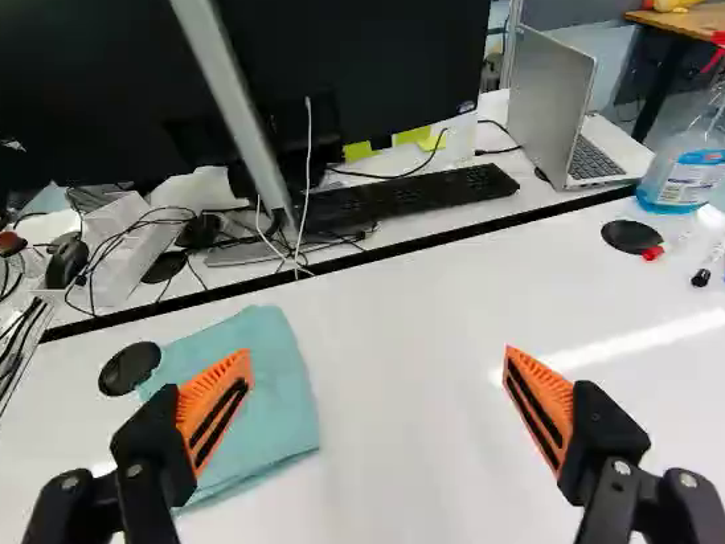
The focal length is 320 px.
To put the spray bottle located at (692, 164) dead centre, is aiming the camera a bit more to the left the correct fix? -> no
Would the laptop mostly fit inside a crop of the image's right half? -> yes
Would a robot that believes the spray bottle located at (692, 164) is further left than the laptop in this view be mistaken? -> yes
